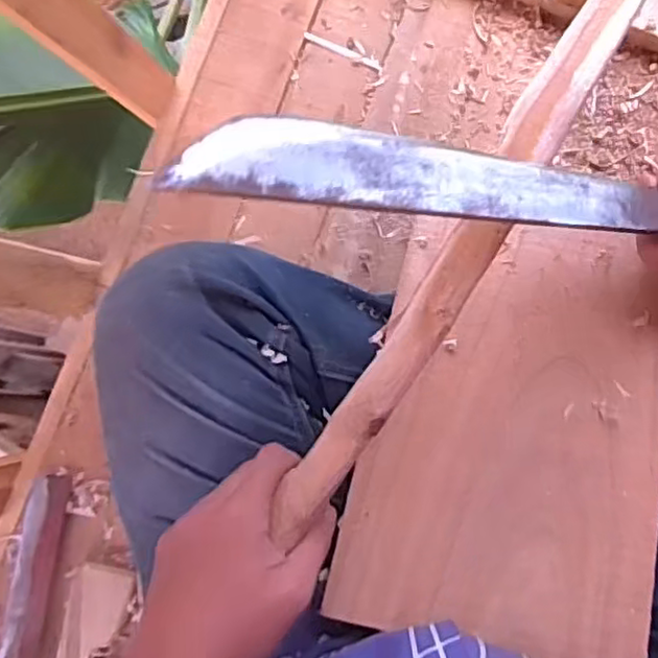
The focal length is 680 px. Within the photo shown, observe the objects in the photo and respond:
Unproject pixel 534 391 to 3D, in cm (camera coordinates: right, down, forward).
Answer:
(14.4, 4.3, 46.2)

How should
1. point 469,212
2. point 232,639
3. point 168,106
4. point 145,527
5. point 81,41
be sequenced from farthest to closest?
point 168,106, point 81,41, point 145,527, point 232,639, point 469,212

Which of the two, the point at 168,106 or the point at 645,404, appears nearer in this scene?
the point at 645,404

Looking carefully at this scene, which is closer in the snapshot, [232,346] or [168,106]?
[232,346]

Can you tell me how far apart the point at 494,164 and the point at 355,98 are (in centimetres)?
35.2

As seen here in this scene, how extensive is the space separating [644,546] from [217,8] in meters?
0.625

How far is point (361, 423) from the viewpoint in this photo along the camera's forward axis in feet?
1.313

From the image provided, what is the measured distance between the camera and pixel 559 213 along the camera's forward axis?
0.362 meters

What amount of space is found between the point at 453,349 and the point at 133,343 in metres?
0.207

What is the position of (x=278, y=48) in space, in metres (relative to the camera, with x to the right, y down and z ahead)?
(-0.050, -0.287, 0.684)

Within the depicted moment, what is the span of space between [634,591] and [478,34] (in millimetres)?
518

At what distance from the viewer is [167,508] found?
0.498m

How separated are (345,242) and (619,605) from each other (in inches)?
15.72

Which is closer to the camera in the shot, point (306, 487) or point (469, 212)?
point (469, 212)

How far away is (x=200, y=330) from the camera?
45.9 cm

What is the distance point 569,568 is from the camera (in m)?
0.435

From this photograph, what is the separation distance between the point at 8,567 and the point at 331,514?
0.426 meters

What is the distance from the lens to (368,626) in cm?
44.4

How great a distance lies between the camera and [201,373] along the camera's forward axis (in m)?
0.460

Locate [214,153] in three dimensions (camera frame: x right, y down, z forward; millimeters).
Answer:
(-48, -78, 304)

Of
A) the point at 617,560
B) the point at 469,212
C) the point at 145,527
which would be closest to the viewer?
the point at 469,212

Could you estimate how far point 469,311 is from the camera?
1.560 feet

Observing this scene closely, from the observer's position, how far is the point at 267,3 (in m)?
0.682
